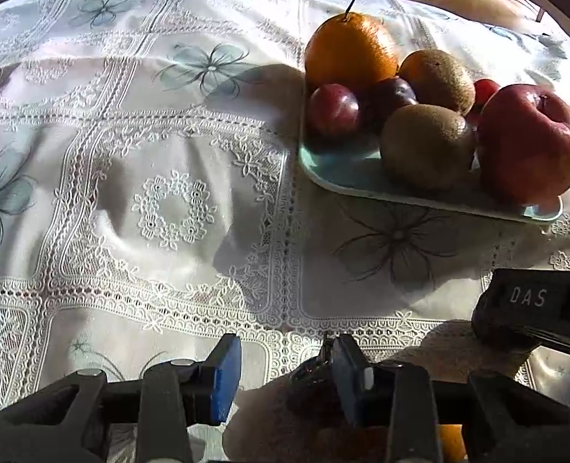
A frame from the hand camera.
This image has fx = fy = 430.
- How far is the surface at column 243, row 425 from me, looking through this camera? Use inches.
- 7.3in
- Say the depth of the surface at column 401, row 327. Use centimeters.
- 22.8cm
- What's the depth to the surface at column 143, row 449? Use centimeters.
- 6.5cm
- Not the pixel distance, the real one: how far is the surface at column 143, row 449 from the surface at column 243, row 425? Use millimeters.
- 132mm
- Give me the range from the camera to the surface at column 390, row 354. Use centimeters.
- 21.8cm
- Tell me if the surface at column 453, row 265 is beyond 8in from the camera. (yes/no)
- yes
